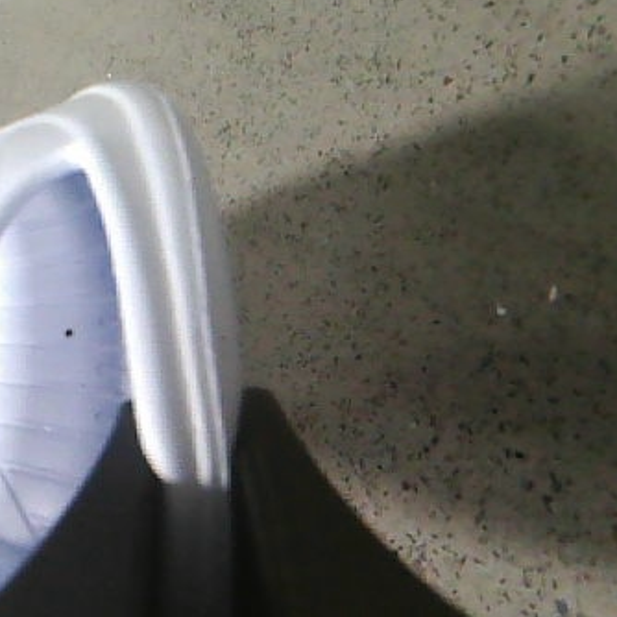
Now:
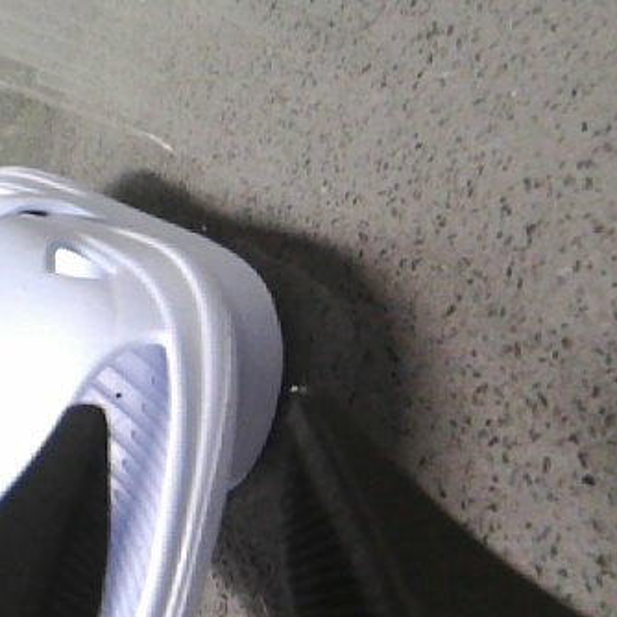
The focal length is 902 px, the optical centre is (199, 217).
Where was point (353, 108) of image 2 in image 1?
hidden
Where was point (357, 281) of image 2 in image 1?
hidden
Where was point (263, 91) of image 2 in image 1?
hidden
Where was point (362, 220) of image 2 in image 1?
hidden
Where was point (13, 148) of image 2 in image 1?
out of view
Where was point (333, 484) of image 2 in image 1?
on the gripper
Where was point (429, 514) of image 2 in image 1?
on the gripper
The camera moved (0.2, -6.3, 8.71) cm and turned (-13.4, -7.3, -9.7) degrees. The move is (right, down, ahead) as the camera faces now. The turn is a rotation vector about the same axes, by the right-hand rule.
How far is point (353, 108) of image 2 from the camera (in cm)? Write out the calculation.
In image 1: hidden, so can't triangulate
Estimated depth ≈ 29.1 cm
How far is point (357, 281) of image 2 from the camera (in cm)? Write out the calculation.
In image 1: hidden, so can't triangulate
Estimated depth ≈ 26.2 cm
